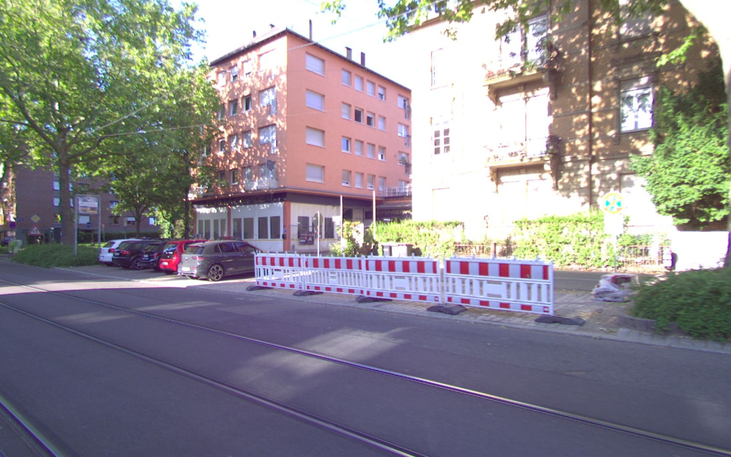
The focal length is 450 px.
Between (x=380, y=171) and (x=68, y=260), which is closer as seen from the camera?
(x=68, y=260)

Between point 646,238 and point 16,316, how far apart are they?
19977mm

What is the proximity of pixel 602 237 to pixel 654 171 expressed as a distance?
2732 millimetres

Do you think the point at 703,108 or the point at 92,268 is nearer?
the point at 703,108

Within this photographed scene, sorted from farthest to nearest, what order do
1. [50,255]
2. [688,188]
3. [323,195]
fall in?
1. [323,195]
2. [50,255]
3. [688,188]

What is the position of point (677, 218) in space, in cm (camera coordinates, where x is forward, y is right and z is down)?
(1825, 1222, -38)

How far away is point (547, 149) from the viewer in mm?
19976

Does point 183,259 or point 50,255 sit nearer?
point 183,259

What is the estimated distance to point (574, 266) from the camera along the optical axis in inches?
682

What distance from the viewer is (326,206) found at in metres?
36.9

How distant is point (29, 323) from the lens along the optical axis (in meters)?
7.91

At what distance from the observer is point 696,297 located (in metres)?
7.03

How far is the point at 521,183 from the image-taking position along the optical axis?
21.8 m

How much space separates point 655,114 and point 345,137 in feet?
80.3

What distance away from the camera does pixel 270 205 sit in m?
34.2

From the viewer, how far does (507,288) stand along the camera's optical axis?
12824 mm

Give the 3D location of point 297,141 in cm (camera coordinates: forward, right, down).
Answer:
(3390, -513, -636)

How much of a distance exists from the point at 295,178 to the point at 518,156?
1728 cm

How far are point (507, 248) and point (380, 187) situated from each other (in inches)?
981

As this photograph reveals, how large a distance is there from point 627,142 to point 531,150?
3.95 m

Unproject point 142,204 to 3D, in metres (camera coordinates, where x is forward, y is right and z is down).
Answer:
(41.60, -20.88, -2.17)

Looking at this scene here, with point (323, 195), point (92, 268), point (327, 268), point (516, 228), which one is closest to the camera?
point (327, 268)

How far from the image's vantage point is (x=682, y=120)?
571 inches
